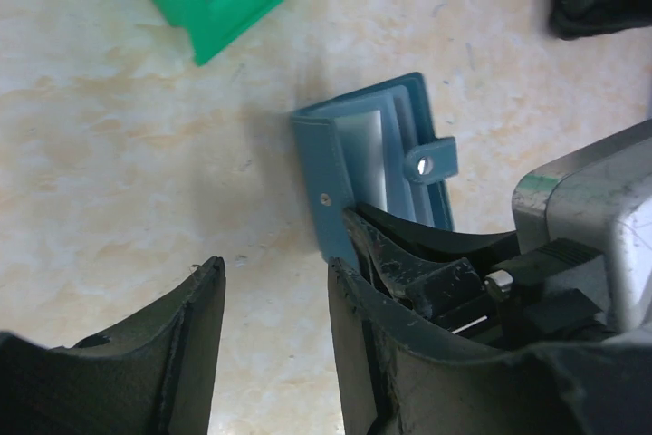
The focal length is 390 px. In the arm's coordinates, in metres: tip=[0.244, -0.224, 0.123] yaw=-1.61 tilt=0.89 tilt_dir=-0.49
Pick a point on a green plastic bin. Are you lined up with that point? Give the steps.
Green plastic bin: pixel (215, 20)
Spot straight below the gripper: (192, 234)
Error right in the picture: about -0.002 m
Error up in the picture: about 0.111 m
Picture right, in the arm's axes = (cos(yaw), sin(yaw)) = (cos(-1.61), sin(-1.61)) = (-0.039, -0.999)
Picture up, in the arm's axes = (-sin(yaw), cos(yaw)) = (0.999, -0.039)
Move = error right * picture right + error up * picture up = -0.002 * (-0.039, -0.999) + 0.111 * (0.999, -0.039) = (0.111, -0.002) m
Goal = tip + move = (0.244, -0.224) + (0.111, -0.002) = (0.355, -0.226) m
Distance to move = sqrt(0.111^2 + (-0.002)^2) = 0.111 m
Lined up (within 0.02 m)? 0.111 >= 0.02, so no
